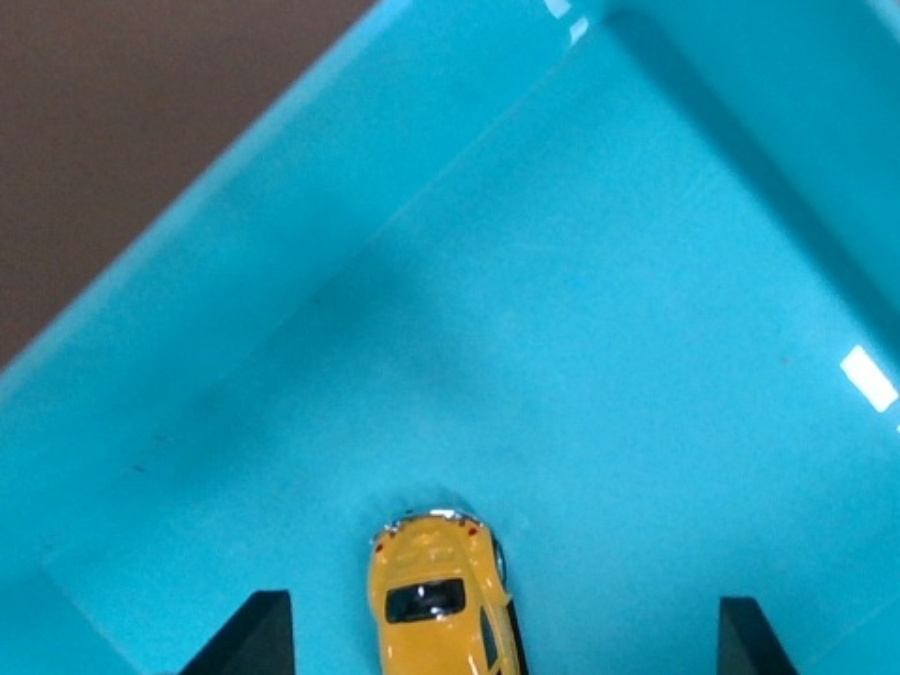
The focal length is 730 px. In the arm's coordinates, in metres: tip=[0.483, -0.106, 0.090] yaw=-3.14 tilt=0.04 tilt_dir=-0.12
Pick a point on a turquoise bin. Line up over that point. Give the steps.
Turquoise bin: pixel (636, 250)
Spot straight below the gripper: (538, 484)
Error right in the picture ≈ 0.035 m
Error up in the picture ≈ 0.083 m
Picture right, in the arm's axes = (cos(yaw), sin(yaw)) = (cos(-3.14), sin(-3.14)) = (-1.000, -0.002)
Picture up, in the arm's axes = (-sin(yaw), cos(yaw)) = (0.002, -1.000)
Move = error right × picture right + error up × picture up = 0.035 × (-1.000, -0.002) + 0.083 × (0.002, -1.000) = (-0.035, -0.083) m
New position = tip + move = (0.483, -0.106) + (-0.035, -0.083) = (0.448, -0.189) m
Length of the move = √((-0.035)² + (-0.083)²) = 0.090 m
Lined up before moving (within 0.02 m)? 0.090 ≥ 0.02, so no
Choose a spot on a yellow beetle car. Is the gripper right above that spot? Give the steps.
Yellow beetle car: pixel (452, 659)
Spot straight below the gripper: (538, 484)
Error right in the picture ≈ -0.026 m
Error up in the picture ≈ -0.049 m
Picture right, in the arm's axes = (cos(yaw), sin(yaw)) = (cos(-3.14), sin(-3.14)) = (-1.000, -0.002)
Picture up, in the arm's axes = (-sin(yaw), cos(yaw)) = (0.002, -1.000)
Move = error right × picture right + error up × picture up = -0.026 × (-1.000, -0.002) + (-0.049) × (0.002, -1.000) = (0.026, 0.049) m
New position = tip + move = (0.483, -0.106) + (0.026, 0.049) = (0.509, -0.057) m
Length of the move = √(0.026² + 0.049²) = 0.055 m
Lined up (within 0.02 m)? 0.055 ≥ 0.02, so no
